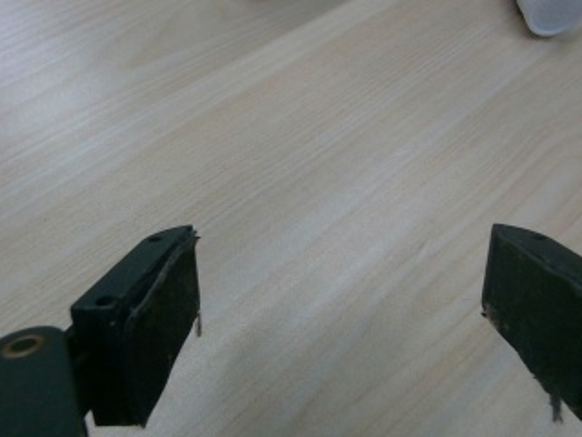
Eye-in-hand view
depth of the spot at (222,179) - 15.9 centimeters
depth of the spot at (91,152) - 16.9 centimeters
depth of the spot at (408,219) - 14.6 centimeters
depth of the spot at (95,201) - 15.6 centimeters
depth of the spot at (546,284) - 7.2 centimeters
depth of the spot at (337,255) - 14.0 centimeters
